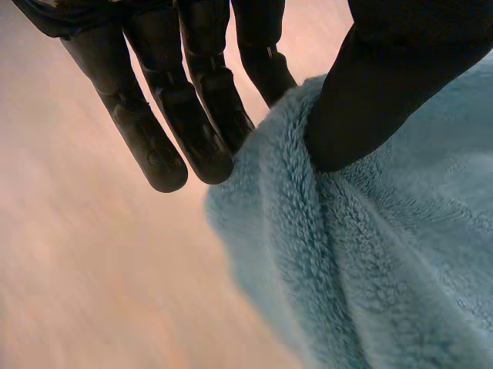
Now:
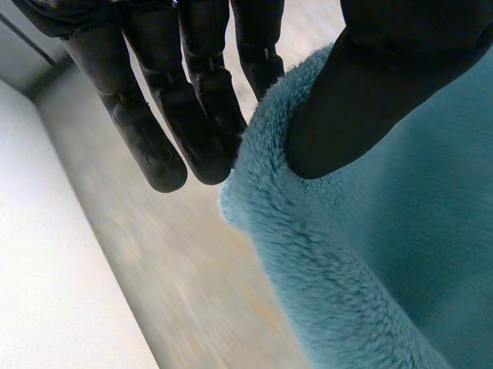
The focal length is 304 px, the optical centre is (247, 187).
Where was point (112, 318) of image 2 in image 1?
out of view
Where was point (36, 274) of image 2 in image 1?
out of view
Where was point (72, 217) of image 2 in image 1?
out of view
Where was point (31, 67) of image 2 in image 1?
out of view
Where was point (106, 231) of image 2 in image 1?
out of view
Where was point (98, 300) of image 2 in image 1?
out of view
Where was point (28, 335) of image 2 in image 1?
out of view
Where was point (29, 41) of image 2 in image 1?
out of view
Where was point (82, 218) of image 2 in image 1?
out of view
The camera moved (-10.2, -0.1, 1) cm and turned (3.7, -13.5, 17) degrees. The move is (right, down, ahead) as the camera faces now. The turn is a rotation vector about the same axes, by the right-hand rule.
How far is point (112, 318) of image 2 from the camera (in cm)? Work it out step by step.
Match in image 1: out of view, so can't triangulate
Depth by eye ≈ 56.9 cm
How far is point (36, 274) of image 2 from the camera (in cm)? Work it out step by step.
Match in image 1: out of view, so can't triangulate
Depth by eye ≈ 48.2 cm
